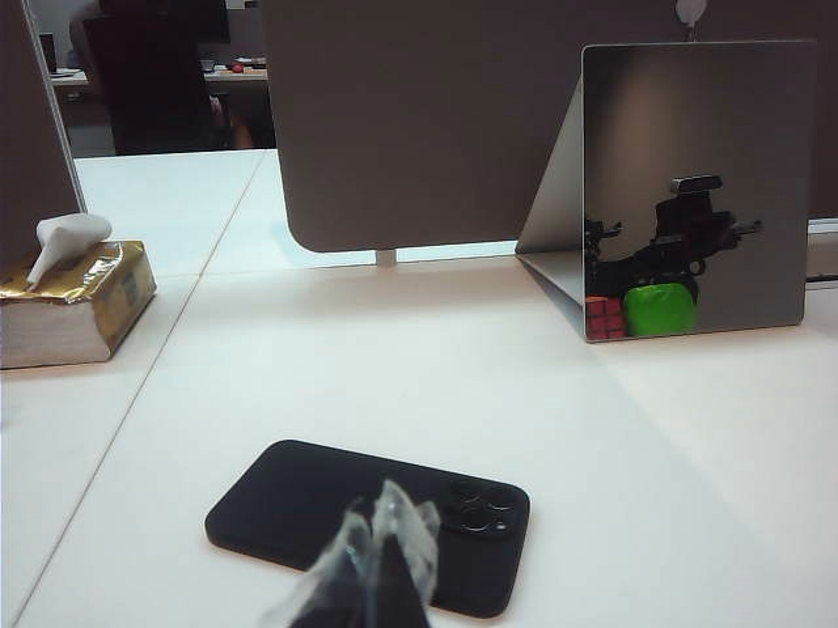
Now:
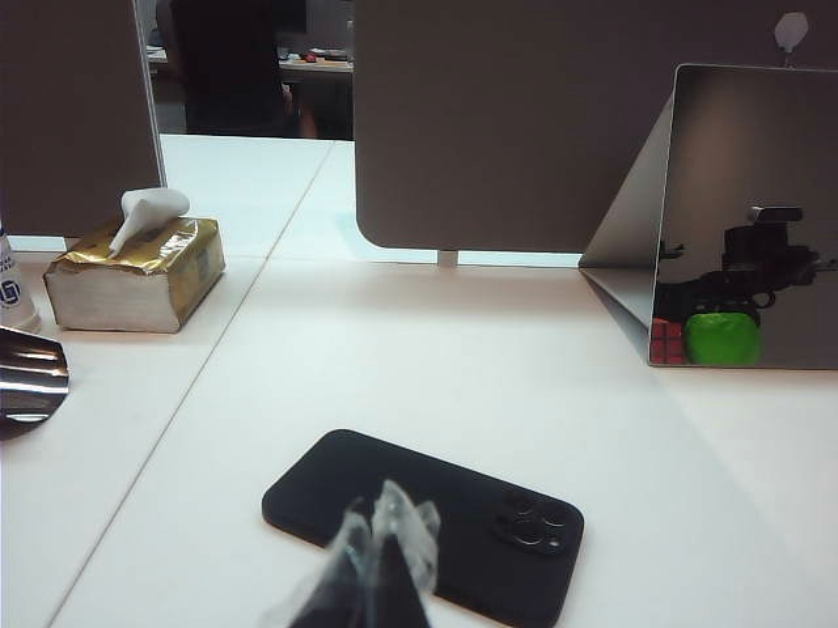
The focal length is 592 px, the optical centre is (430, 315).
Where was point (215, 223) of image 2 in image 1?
[140, 244]
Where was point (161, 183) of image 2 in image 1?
[80, 209]
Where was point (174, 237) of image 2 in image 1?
[98, 263]
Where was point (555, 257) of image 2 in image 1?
[492, 246]
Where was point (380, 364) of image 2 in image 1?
[322, 370]
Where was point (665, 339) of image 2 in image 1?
[606, 315]
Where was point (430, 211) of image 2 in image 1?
[362, 212]
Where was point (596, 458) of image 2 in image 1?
[540, 439]
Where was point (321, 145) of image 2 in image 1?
[251, 155]
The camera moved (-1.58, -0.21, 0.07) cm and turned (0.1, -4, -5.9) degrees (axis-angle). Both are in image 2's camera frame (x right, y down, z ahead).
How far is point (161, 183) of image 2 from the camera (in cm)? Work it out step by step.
Match in image 1: (80, 209)
Lens distortion: small
Corrected for the turn = (80, 209) rotated by (-0.1, 4, 5.9) degrees = (146, 182)
Shift in x = 146 - 161 = -15 px
Pixels from centre = 146 - 430 = -284 px
Depth = (focal length * move right - pixels from centre * move ahead) / shift = (592 * (-1.58) - (-284) * 0.07) / (-15) = (-935.36 - (-19.88)) / (-15) = -915.48 / (-15) = 61.0 cm
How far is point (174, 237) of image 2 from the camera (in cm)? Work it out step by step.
Match in image 1: (98, 263)
Lens distortion: small
Corrected for the turn = (98, 263) rotated by (-0.1, 4, 5.9) degrees = (157, 235)
Shift in x = 157 - 174 = -17 px
Pixels from centre = 157 - 430 = -273 px
Depth = (focal length * move right - pixels from centre * move ahead) / shift = (592 * (-1.58) - (-273) * 0.07) / (-17) = (-935.36 - (-19.11)) / (-17) = -916.25 / (-17) = 53.9 cm
